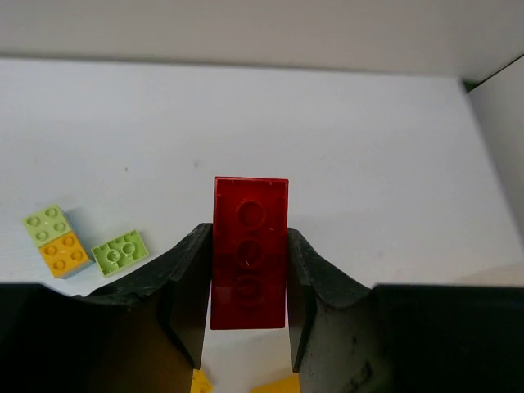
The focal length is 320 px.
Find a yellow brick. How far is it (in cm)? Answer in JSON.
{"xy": [64, 255], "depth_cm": 28.7}
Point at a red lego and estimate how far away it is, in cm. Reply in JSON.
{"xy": [250, 216], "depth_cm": 13.3}
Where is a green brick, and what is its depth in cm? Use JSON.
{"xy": [113, 255], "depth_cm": 31.6}
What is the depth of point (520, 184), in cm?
57.9
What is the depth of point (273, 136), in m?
0.430
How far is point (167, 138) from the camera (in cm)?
38.4
